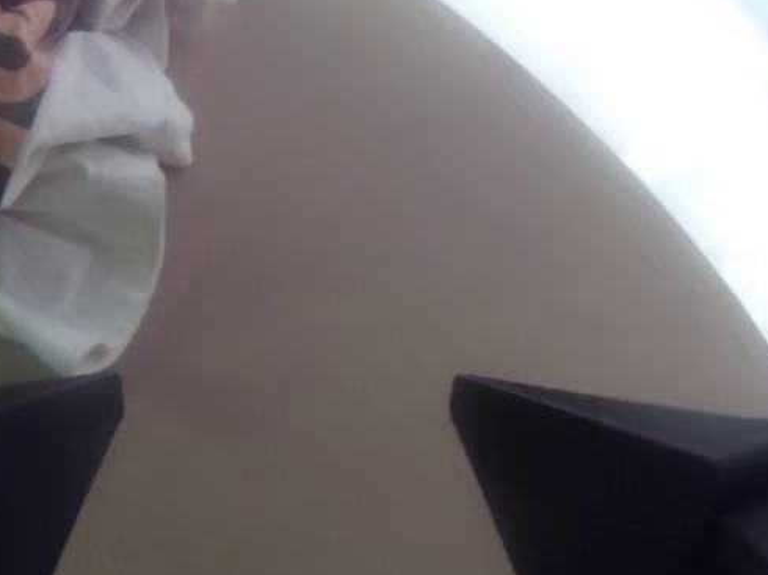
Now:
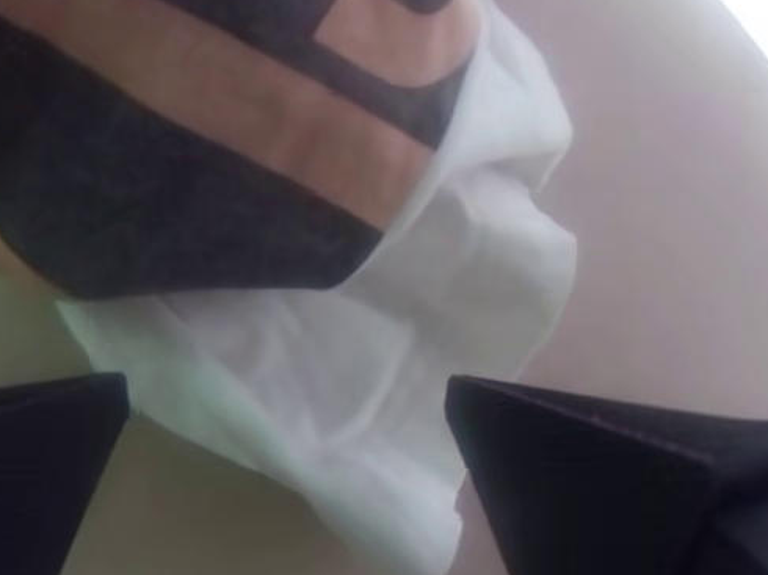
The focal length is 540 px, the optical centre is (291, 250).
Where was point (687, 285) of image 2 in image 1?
[331, 208]
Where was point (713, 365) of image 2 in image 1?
[364, 262]
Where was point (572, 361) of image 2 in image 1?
[215, 263]
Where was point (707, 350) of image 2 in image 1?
[356, 251]
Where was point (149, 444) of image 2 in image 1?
out of view
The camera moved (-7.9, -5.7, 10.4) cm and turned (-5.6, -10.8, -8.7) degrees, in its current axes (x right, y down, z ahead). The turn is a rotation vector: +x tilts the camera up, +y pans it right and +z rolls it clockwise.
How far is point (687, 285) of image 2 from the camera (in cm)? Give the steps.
Same point in image 1: (331, 208)
Lens distortion: too large to triangulate
Depth ≈ 17.4 cm
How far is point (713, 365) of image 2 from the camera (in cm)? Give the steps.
Same point in image 1: (364, 262)
Lens distortion: too large to triangulate
Depth ≈ 16.3 cm
